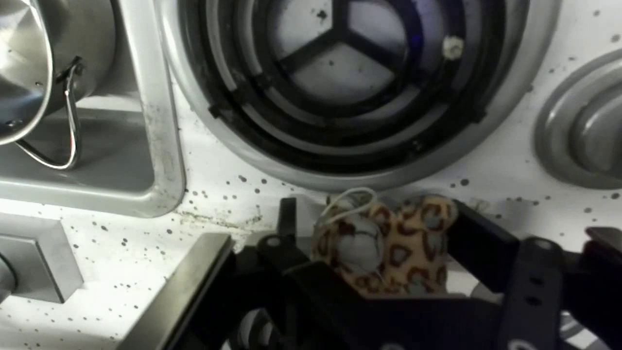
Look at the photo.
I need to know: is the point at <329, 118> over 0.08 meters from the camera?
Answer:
yes
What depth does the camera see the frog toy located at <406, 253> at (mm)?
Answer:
129 millimeters
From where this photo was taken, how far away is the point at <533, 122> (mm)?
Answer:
132 millimeters
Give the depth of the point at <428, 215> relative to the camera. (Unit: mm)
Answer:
134 millimeters
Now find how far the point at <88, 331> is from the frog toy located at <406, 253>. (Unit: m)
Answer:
0.253 meters
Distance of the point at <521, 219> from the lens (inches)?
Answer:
6.0 inches
